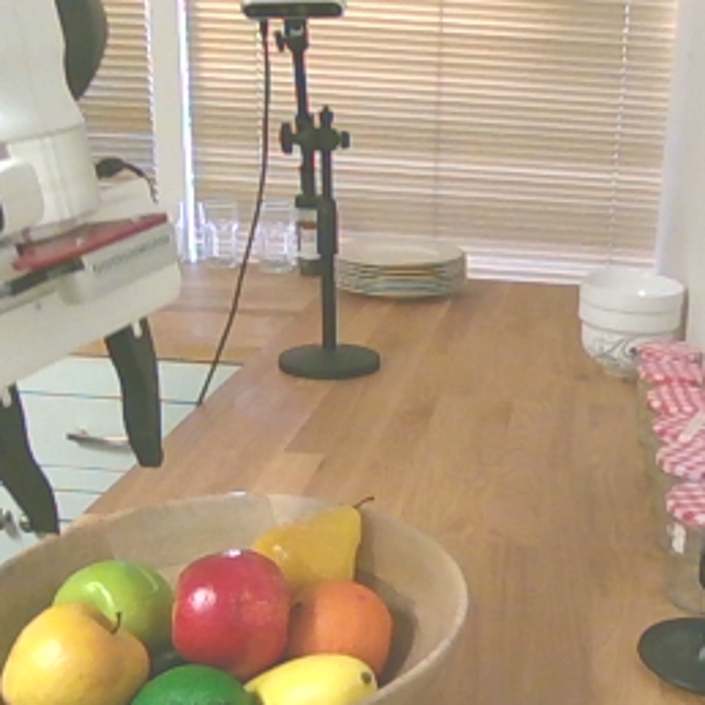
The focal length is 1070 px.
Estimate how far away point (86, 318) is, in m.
0.627
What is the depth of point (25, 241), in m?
0.581
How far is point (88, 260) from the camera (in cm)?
62.9
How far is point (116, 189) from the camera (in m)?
0.659
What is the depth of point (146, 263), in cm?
66.9
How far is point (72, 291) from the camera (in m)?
0.616
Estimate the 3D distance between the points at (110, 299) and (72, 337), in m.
0.037
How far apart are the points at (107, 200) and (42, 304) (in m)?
0.080
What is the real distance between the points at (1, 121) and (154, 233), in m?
0.138
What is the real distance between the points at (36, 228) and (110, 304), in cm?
7.5
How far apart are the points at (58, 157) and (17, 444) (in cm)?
16.0
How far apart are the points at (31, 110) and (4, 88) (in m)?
0.016
